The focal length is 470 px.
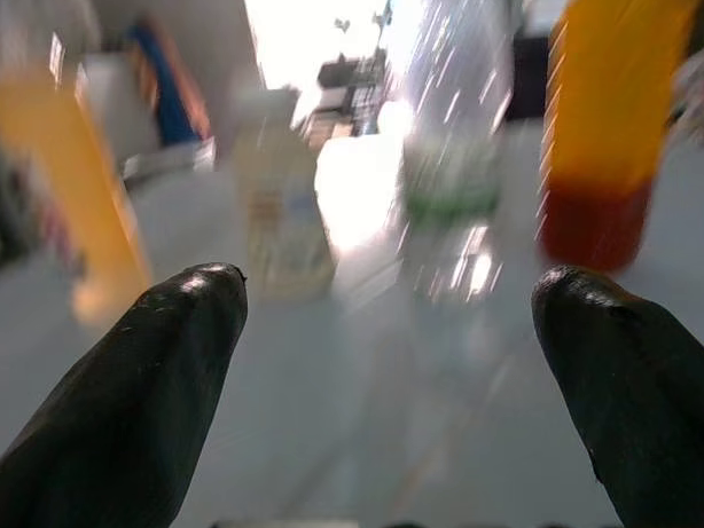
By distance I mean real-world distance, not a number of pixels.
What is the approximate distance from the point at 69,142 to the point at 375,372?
0.245 metres

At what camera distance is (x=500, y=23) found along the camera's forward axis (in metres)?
0.251

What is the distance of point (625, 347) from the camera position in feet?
0.228

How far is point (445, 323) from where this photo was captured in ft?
0.936

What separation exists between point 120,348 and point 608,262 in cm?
31.4

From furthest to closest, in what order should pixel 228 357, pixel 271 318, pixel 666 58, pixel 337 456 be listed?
pixel 271 318 → pixel 666 58 → pixel 337 456 → pixel 228 357

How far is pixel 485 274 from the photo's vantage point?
33.3 centimetres

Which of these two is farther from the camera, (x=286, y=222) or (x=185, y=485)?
(x=286, y=222)

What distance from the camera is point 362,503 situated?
18.0cm

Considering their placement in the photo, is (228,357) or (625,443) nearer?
(625,443)

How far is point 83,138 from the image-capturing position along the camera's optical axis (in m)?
0.312

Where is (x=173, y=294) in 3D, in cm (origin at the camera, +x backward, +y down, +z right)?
(-7.6, 0.5, -2.9)

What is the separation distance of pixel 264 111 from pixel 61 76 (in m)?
0.136

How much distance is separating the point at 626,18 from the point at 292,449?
0.275 m

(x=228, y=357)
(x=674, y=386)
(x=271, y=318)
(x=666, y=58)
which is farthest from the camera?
(x=271, y=318)

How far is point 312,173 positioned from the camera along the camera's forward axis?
12.70 inches

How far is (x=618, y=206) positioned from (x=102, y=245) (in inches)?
13.65

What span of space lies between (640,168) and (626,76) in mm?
57

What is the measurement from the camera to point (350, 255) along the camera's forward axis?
40.1 cm

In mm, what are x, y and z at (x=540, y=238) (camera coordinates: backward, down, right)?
(-321, -17, 131)

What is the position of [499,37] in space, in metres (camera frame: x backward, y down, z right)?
(-0.252, -0.124, 0.080)

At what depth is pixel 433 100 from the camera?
25.5 cm

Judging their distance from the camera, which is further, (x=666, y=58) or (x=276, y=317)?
(x=276, y=317)
